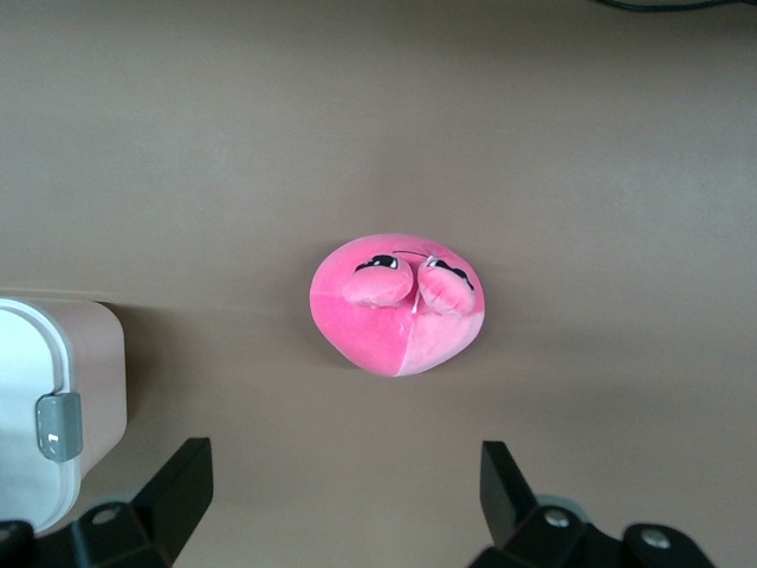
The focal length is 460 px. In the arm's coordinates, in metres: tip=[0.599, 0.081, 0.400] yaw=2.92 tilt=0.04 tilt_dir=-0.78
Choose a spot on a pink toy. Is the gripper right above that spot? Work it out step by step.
Pink toy: pixel (395, 301)
Going straight down, the gripper lands at: (377, 325)
Gap right in the picture ≈ 0.017 m
Gap up in the picture ≈ 0.027 m
Picture right, in the arm's axes = (cos(yaw), sin(yaw)) = (cos(2.92), sin(2.92)) = (-0.976, 0.220)
Picture up, in the arm's axes = (-sin(yaw), cos(yaw)) = (-0.220, -0.976)
Move = gap right · picture right + gap up · picture up = 0.017 · (-0.976, 0.220) + 0.027 · (-0.220, -0.976) = (-0.023, -0.023) m
New position = tip + move = (0.599, 0.081) + (-0.023, -0.023) = (0.576, 0.058) m
Length of the move = √((-0.023)² + (-0.023)²) = 0.033 m
Lined up (within 0.02 m)? 0.033 ≥ 0.02, so no
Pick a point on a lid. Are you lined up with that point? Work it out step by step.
Lid: pixel (40, 411)
Going straight down, the gripper lands at: (377, 325)
Gap right in the picture ≈ -0.314 m
Gap up in the picture ≈ -0.078 m
Picture right, in the arm's axes = (cos(yaw), sin(yaw)) = (cos(2.92), sin(2.92)) = (-0.976, 0.220)
Picture up, in the arm's axes = (-sin(yaw), cos(yaw)) = (-0.220, -0.976)
Move = gap right · picture right + gap up · picture up = -0.314 · (-0.976, 0.220) + (-0.078) · (-0.220, -0.976) = (0.324, 0.007) m
New position = tip + move = (0.599, 0.081) + (0.324, 0.007) = (0.923, 0.088) m
Length of the move = √(0.324² + 0.007²) = 0.324 m
Lined up (within 0.02 m)? 0.324 ≥ 0.02, so no
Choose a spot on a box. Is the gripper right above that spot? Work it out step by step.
Box: pixel (62, 346)
Going straight down, the gripper lands at: (377, 325)
Gap right in the picture ≈ -0.300 m
Gap up in the picture ≈ -0.019 m
Picture right, in the arm's axes = (cos(yaw), sin(yaw)) = (cos(2.92), sin(2.92)) = (-0.976, 0.220)
Picture up, in the arm's axes = (-sin(yaw), cos(yaw)) = (-0.220, -0.976)
Move = gap right · picture right + gap up · picture up = -0.300 · (-0.976, 0.220) + (-0.019) · (-0.220, -0.976) = (0.297, -0.047) m
New position = tip + move = (0.599, 0.081) + (0.297, -0.047) = (0.896, 0.034) m
Length of the move = √(0.297² + (-0.047)²) = 0.301 m
Lined up (within 0.02 m)? 0.301 ≥ 0.02, so no
